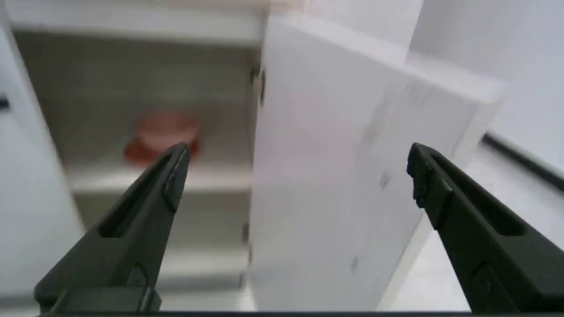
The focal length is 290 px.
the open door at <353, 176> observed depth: 247 mm
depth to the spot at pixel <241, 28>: 437 mm
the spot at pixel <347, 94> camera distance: 242 mm
